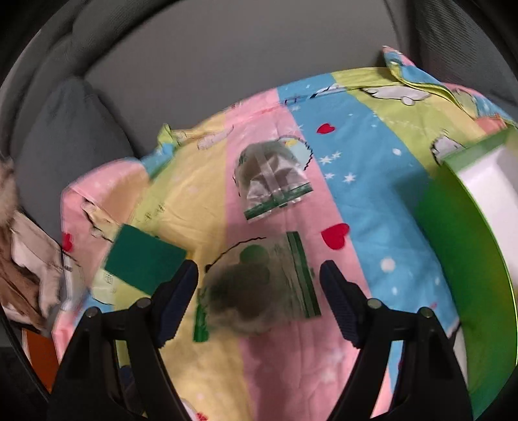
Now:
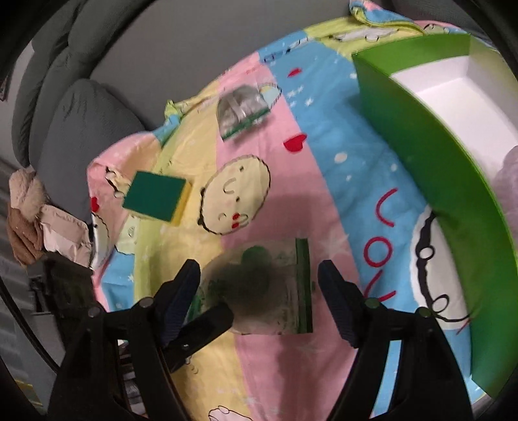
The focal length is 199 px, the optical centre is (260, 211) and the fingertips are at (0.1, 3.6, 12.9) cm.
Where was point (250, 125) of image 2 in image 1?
[284, 203]
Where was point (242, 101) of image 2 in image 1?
[278, 167]
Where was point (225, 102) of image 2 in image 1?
[252, 161]
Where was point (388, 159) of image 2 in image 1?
[433, 270]
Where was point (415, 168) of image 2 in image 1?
[454, 280]
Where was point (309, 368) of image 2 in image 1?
out of view
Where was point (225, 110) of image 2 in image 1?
[253, 174]
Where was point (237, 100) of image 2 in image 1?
[270, 162]
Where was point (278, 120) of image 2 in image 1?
[312, 196]
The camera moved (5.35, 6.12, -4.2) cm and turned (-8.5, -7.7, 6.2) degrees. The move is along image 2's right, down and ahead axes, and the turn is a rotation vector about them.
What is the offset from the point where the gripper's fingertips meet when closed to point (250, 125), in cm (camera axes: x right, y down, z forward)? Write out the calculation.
Same point in image 1: (284, 203)
Lens distortion: small
With the camera's turn undone = (284, 203) rotated by (8.5, 7.7, -6.2) degrees = (310, 168)
Shift in x = 310 − 250 = 60 px
Pixels from centre = 310 − 260 = 50 px
Depth = (focal length × move right − pixels from centre × move ahead) / shift = (199 × 5.35 − 50 × (-4.2)) / 60 = (1064.65 − (-210)) / 60 = 1274.65 / 60 = 21.2 cm
Right of the camera ≈ -1.2 cm
Down from the camera ≈ -9.8 cm
Offset = (right, down, depth) − fingertips = (-1.2, -9.8, 21.2) − (0.1, 3.6, 12.9) = (-1.3, -13.4, 8.3) cm
If I closed now, would that point be between the fingertips? no
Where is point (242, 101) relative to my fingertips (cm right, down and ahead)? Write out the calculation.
Same point in image 1: (278, 167)
Lens distortion: significant, but it mostly cancels in the depth
With the camera's turn undone = (278, 167) rotated by (8.5, 7.7, -6.2) degrees = (300, 130)
Shift in x = 300 − 242 = 58 px
Pixels from centre = 300 − 260 = 40 px
Depth = (focal length × move right − pixels from centre × move ahead) / shift = (199 × 5.35 − 40 × (-4.2)) / 58 = (1064.65 − (-168)) / 58 = 1232.65 / 58 = 21.3 cm
Right of the camera ≈ -2.1 cm
Down from the camera ≈ -13.2 cm
Offset = (right, down, depth) − fingertips = (-2.1, -13.2, 21.3) − (0.1, 3.6, 12.9) = (-2.2, -16.8, 8.4) cm
If I closed now, would that point be between the fingertips? no
